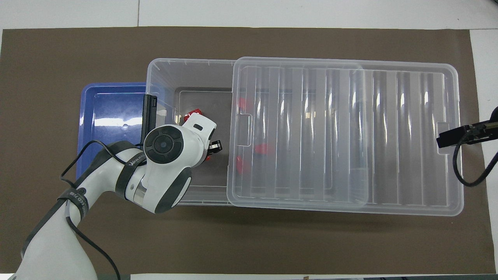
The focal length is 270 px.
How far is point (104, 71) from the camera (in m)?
0.882
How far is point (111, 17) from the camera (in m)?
0.910
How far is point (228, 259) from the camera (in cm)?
81.4
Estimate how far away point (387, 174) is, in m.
0.666
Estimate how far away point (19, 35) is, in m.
0.912
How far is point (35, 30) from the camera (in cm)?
91.5
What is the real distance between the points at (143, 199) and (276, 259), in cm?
50.4
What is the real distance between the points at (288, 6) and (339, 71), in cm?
36.4
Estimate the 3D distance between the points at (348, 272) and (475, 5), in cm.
99.2
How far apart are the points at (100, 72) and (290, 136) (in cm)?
66.8
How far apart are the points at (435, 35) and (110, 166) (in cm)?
104.0
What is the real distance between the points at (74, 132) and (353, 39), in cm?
96.3
